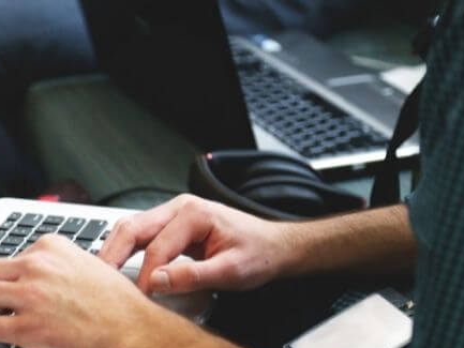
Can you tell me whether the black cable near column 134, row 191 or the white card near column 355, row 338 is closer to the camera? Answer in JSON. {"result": "white card"}
